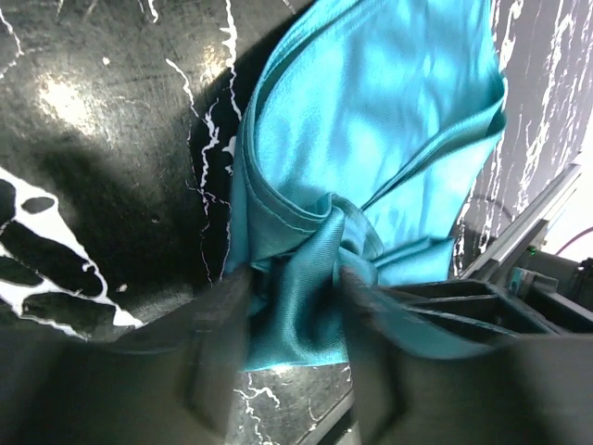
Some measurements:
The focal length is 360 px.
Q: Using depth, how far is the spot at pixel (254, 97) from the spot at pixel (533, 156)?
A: 16.1 inches
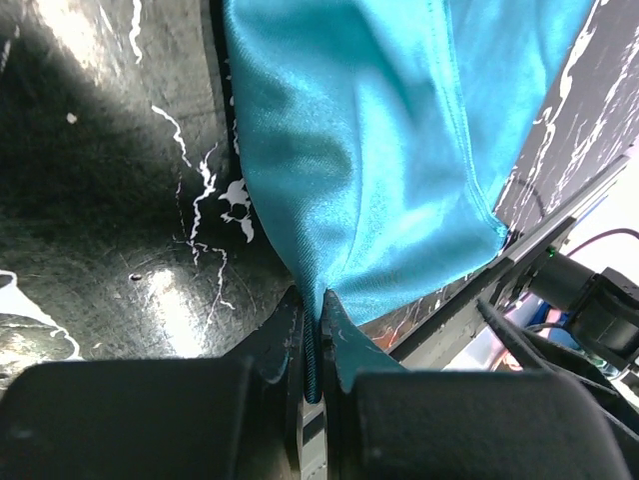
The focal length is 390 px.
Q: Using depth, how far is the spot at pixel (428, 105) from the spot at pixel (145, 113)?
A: 4.6 inches
